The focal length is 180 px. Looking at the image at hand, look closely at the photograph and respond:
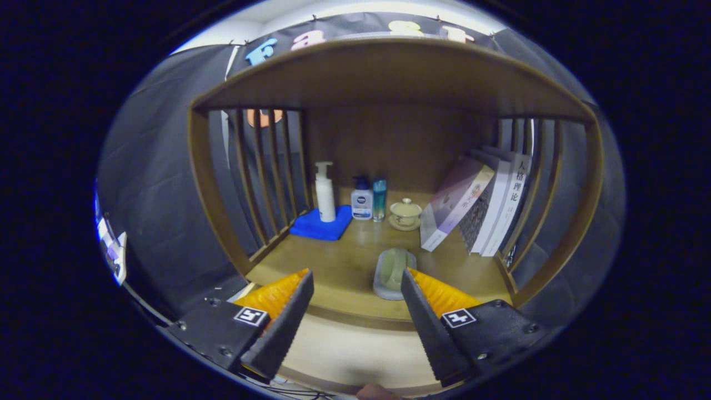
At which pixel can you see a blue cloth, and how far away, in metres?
[321,225], 0.443 metres

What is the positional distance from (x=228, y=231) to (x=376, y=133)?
1.368 feet

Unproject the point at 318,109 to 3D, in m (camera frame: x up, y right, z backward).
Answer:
(0.294, -0.117, -0.423)

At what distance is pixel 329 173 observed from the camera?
51.0 cm

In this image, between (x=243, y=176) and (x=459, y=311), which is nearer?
(x=459, y=311)

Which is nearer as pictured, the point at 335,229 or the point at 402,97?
the point at 402,97

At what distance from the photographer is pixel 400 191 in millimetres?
483

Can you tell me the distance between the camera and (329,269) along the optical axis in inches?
12.90

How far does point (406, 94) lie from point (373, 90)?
6.7 cm

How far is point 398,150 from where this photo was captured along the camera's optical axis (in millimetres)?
431

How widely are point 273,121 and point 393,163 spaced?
0.323 m

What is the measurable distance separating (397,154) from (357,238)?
26.0 cm

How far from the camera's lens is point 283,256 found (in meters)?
0.354

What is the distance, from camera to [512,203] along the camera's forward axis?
249mm

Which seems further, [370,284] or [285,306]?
[370,284]

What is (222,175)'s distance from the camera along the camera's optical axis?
0.819 meters

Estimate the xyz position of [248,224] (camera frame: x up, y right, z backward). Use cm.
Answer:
(-17.0, -76.2, -102.9)

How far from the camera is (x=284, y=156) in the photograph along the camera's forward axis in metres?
0.414
